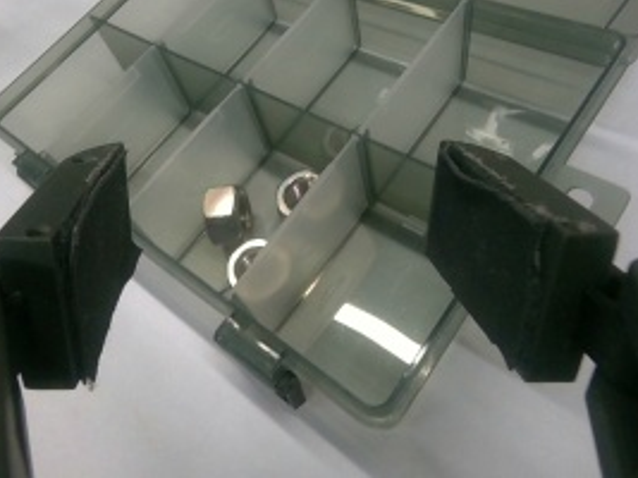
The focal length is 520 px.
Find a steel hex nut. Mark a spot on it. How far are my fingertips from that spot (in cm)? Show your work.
Where the fingertips would meet: pixel (284, 221), depth ≈ 11.2 cm
Steel hex nut: pixel (228, 204), depth ≈ 18.6 cm
Ahead = object depth - fingertip depth = 18.6 - 11.2 = 7.4 cm
Right of the fingertips ≈ -1.4 cm
Down from the fingertips ≈ -0.2 cm
Straight-line distance = sqrt(ahead^2 + right^2 + down^2) = sqrt(7.4^2 + (-1.4)^2 + (-0.2)^2) = 7.5 cm
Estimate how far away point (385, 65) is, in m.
0.223
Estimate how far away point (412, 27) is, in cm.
23.1
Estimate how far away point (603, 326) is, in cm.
6.8
